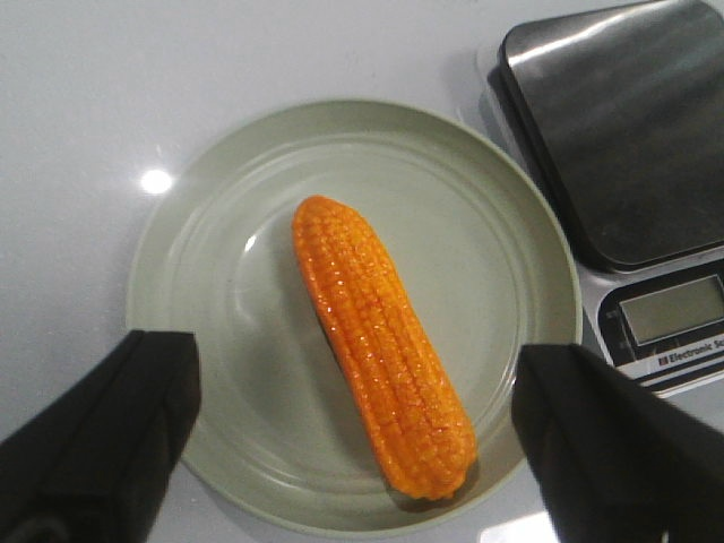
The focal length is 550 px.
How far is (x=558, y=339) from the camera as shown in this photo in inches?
9.98

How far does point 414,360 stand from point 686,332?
136 millimetres

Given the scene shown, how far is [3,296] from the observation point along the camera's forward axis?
25.7 cm

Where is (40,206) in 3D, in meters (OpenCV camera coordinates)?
(-0.158, -0.020, 0.274)

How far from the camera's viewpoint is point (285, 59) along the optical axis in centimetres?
32.1

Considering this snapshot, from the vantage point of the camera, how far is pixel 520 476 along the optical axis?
0.255 meters

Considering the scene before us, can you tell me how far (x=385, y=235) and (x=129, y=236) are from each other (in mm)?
126

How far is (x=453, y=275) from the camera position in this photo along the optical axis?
278 mm

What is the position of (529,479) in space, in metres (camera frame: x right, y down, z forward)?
(0.076, 0.106, 0.255)

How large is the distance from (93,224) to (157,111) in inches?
2.79

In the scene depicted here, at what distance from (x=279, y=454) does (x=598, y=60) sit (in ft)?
0.828

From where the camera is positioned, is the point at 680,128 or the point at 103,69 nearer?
the point at 680,128

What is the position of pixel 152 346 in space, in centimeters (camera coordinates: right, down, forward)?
(-3.8, 1.8, 10.1)

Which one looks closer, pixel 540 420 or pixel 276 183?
pixel 540 420

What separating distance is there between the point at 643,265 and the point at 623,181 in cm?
4.2

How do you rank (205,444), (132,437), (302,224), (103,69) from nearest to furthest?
(132,437) < (205,444) < (302,224) < (103,69)

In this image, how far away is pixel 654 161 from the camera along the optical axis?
0.277 metres

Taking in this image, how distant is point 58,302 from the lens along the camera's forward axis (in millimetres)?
258

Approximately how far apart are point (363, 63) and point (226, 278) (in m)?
0.152

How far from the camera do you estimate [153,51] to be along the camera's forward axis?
314 millimetres

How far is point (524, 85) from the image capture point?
0.285 metres

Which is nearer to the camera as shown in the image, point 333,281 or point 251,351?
point 333,281

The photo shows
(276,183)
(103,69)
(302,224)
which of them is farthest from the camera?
(103,69)
